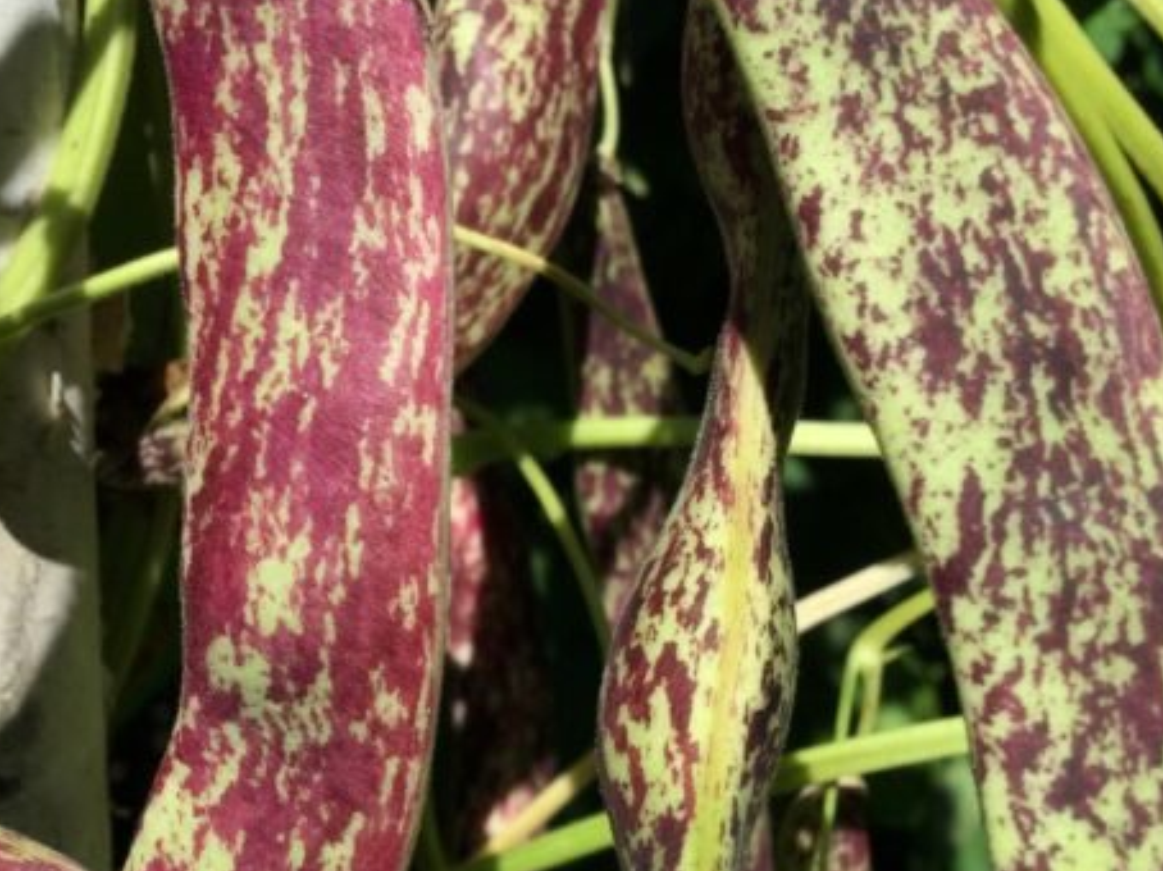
Need the closer of the long slender pod at x=621, y=390 and the green and purple mottled pod at x=710, y=636 to the camera.
the green and purple mottled pod
The thin stem at x=19, y=275 — depth?
31.8 cm
open gripper how much for the long slender pod at x=621, y=390?
1.2 cm
